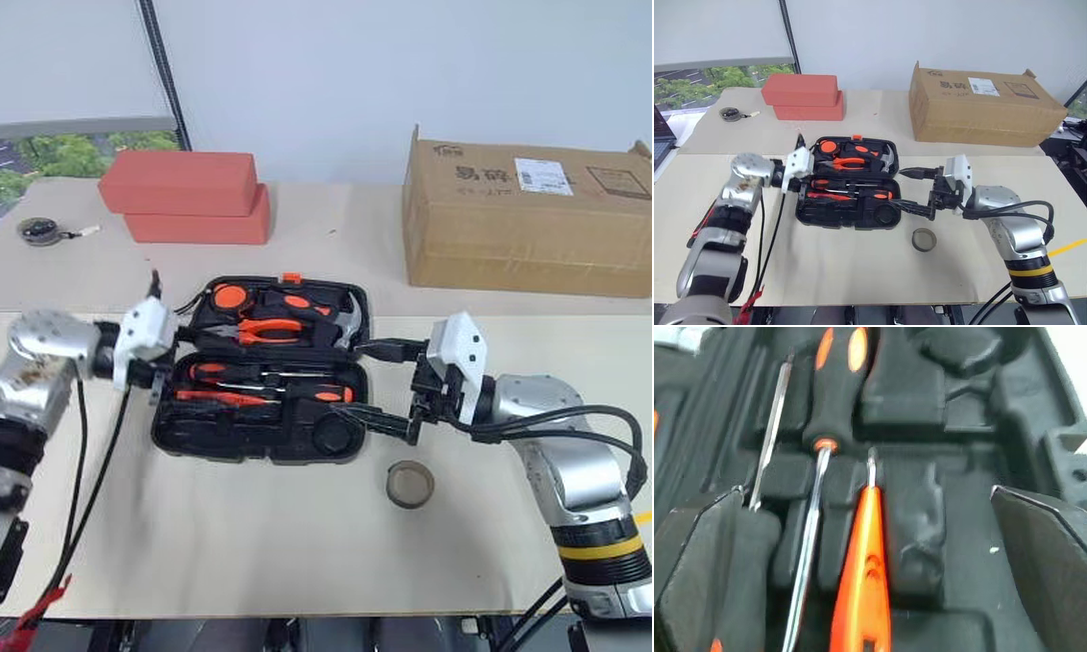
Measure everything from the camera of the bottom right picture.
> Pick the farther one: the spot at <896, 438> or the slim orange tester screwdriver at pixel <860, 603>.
The spot at <896, 438>.
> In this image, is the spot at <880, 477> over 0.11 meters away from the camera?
Yes.
